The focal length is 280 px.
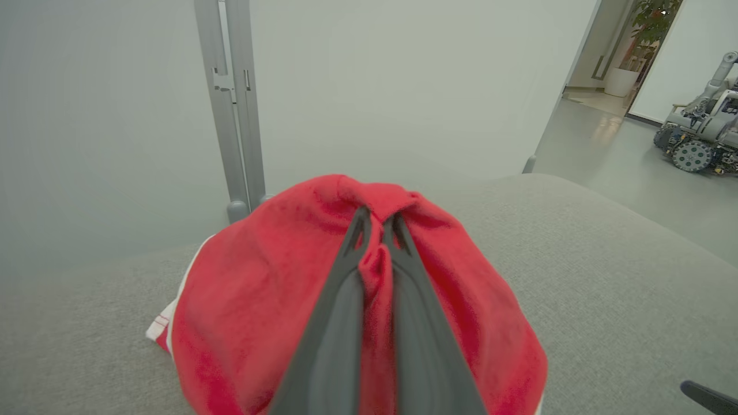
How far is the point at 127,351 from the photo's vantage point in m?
0.200

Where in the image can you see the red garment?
(260, 300)

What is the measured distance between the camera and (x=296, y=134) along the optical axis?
58.9 cm

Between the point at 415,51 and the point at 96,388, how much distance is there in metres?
0.693

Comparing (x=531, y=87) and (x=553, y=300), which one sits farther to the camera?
(x=531, y=87)

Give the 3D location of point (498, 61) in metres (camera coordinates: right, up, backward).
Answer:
(0.342, 0.361, -0.736)

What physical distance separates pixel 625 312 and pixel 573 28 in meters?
0.866

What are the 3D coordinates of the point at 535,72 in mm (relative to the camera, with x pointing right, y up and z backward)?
(491, 373, -819)

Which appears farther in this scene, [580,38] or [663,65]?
[663,65]

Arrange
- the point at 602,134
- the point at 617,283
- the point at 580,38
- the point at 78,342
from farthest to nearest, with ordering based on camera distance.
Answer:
1. the point at 602,134
2. the point at 580,38
3. the point at 617,283
4. the point at 78,342

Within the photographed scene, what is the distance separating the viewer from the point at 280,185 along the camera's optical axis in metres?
0.631

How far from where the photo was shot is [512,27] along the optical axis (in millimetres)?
700

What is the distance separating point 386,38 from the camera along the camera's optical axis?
22.52 inches

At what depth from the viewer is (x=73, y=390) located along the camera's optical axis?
0.173 m

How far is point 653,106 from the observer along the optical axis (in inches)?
113.92

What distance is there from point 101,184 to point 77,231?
0.109 m

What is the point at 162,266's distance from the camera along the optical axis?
281 mm

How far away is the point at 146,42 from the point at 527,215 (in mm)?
641
